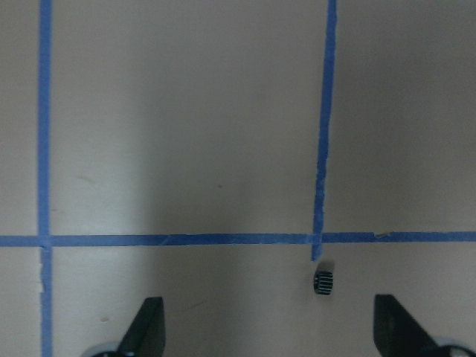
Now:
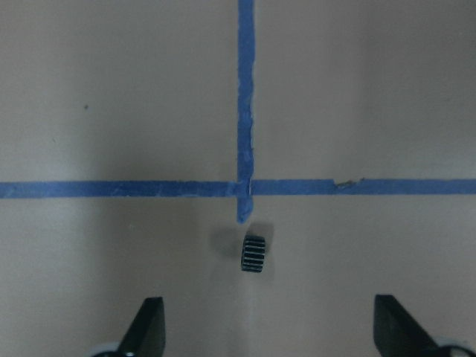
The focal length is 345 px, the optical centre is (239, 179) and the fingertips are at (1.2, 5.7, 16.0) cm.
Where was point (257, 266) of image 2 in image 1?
[327, 290]
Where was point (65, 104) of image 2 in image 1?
[207, 184]
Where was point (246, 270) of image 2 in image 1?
[318, 293]
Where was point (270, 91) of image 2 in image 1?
[336, 176]
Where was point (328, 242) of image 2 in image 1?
[369, 274]
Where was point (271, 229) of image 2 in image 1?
[332, 266]
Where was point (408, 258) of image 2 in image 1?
[420, 284]
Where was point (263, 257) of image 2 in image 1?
[332, 284]
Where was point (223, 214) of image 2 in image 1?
[302, 255]
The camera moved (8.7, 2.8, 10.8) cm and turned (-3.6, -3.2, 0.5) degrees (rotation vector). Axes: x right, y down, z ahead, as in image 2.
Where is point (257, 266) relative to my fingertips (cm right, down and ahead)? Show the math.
Same point in image 1: (327, 290)
Lens distortion: small
Corrected for the turn = (327, 290) rotated by (3.6, 3.2, -0.5) degrees = (347, 267)
Shift in x = 347 - 257 = 90 px
Pixels from centre = 347 - 239 = 108 px
Depth = (focal length · move right - pixels from centre · move ahead) / shift = (345 · 8.7 - 108 · 10.8) / 90 = (3001.5 - 1166.4) / 90 = 1835.1 / 90 = 20.4 cm
Right of the camera = (x - centre x) · depth / focal length = (257 - 239) · 20.4 / 345 = 1.1 cm
Down from the camera = (y - centre y) · depth / focal length = (266 - 179) · 20.4 / 345 = 5.1 cm
Offset = (right, down, depth) - fingertips = (1.1, 5.1, 20.4) - (1.2, 5.7, 16.0) = (-0.1, -0.6, 4.4) cm
Is that point where the fingertips would close? no
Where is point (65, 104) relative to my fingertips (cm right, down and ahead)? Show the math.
Same point in image 1: (207, 184)
Lens distortion: small
Corrected for the turn = (207, 184) rotated by (3.6, 3.2, -0.5) degrees = (226, 163)
Shift in x = 226 - 65 = 161 px
Pixels from centre = 226 - 239 = -13 px
Depth = (focal length · move right - pixels from centre · move ahead) / shift = (345 · 8.7 - (-13) · 10.8) / 161 = (3001.5 - (-140.4)) / 161 = 3141.9 / 161 = 19.5 cm
Right of the camera = (x - centre x) · depth / focal length = (65 - 239) · 19.5 / 345 = -9.8 cm
Down from the camera = (y - centre y) · depth / focal length = (104 - 179) · 19.5 / 345 = -4.2 cm
Offset = (right, down, depth) - fingertips = (-9.8, -4.2, 19.5) - (1.2, 5.7, 16.0) = (-11.0, -9.9, 3.5) cm
Is that point where the fingertips would close? no
